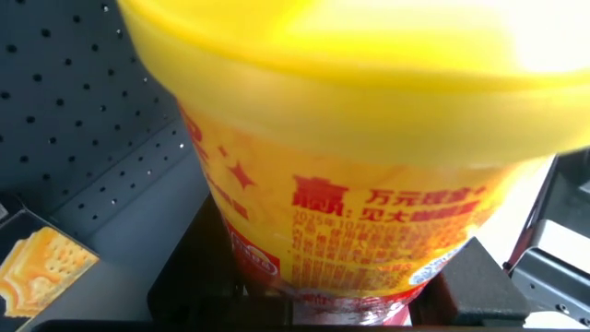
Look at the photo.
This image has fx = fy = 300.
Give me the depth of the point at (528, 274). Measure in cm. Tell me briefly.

About 37.5 centimeters.

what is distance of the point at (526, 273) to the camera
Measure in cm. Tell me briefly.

Its depth is about 37.6 centimeters.

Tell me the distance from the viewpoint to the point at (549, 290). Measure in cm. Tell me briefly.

36.7 centimeters or so.

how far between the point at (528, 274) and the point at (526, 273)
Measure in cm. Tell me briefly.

The distance is about 0.2 centimeters.

